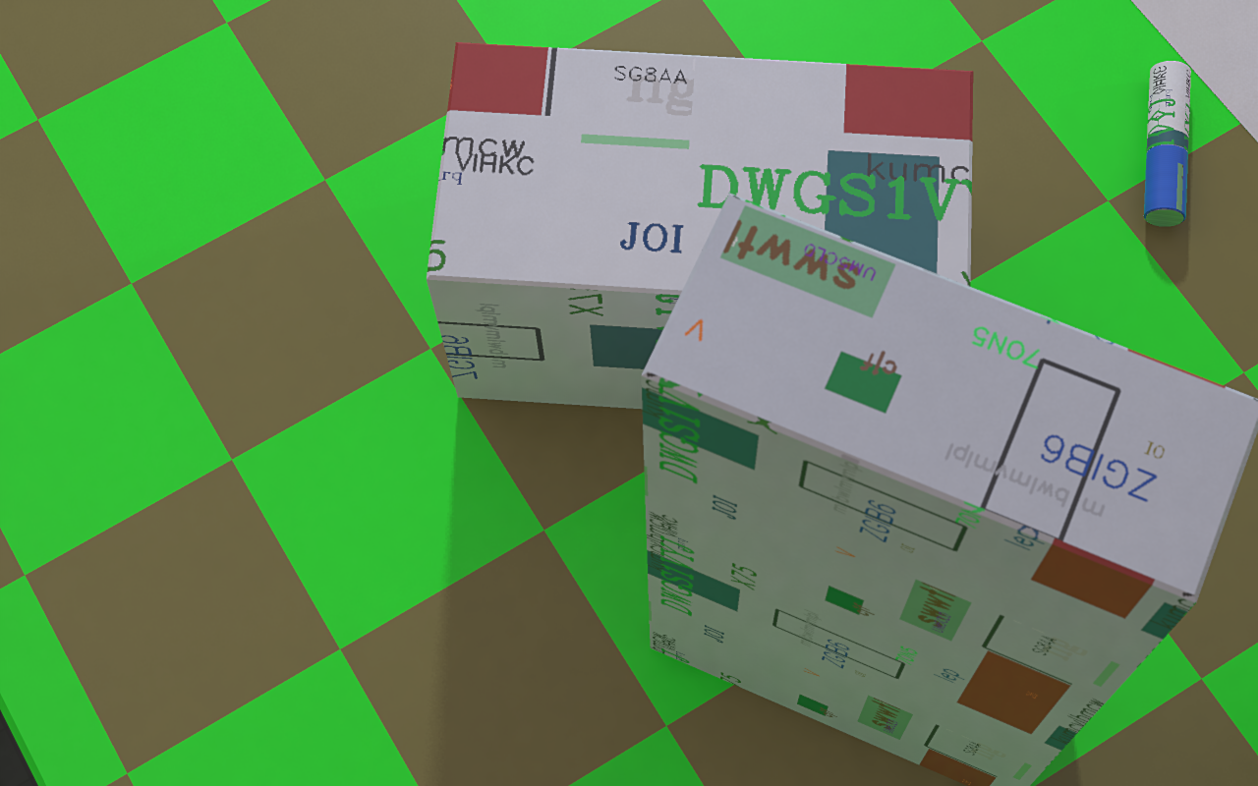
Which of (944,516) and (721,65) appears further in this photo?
(721,65)

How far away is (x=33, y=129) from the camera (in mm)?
532

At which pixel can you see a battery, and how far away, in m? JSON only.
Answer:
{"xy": [1168, 143], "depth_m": 0.513}

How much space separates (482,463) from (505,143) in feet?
0.290

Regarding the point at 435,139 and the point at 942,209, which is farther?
the point at 435,139

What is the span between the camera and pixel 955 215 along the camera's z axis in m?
0.438

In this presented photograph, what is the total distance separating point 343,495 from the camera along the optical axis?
1.616ft

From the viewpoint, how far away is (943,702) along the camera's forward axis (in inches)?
16.09

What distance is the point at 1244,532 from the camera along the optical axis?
48.5cm

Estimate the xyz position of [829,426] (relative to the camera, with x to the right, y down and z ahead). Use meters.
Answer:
(0.031, 0.005, 0.311)

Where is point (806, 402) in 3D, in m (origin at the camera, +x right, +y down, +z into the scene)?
(0.028, 0.001, 0.312)

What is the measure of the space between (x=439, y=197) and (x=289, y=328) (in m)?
0.085

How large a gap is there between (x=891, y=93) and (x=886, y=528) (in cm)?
15.1

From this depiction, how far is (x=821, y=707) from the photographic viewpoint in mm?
456

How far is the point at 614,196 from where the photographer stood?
17.37 inches

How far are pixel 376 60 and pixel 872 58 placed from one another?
0.439 feet

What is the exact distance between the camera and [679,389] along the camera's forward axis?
0.314m

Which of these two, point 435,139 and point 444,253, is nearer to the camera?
point 444,253
